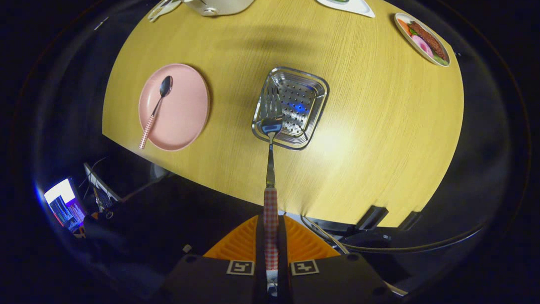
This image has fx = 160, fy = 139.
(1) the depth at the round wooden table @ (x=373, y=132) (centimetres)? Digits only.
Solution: 25.0
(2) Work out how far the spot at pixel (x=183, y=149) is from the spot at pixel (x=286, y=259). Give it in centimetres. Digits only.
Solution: 33.4
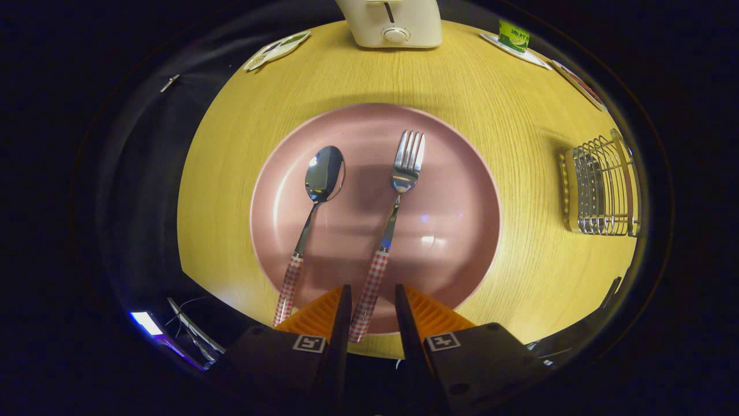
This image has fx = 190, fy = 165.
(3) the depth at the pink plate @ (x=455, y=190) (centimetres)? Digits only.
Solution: 13.5
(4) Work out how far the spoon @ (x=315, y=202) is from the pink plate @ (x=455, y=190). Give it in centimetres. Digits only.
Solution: 11.7
